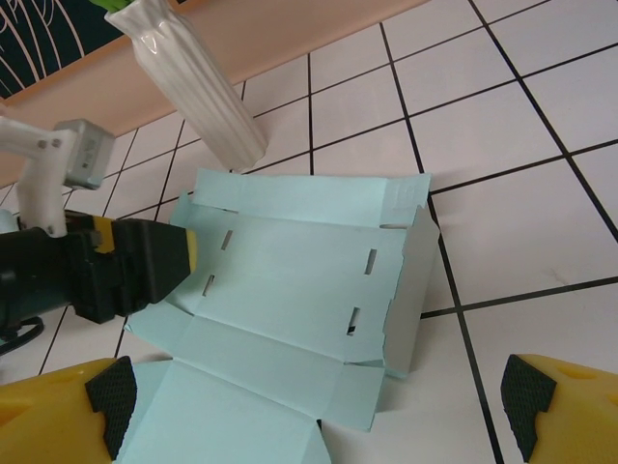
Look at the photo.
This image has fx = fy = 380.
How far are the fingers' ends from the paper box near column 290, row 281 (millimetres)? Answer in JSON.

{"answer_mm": 221}

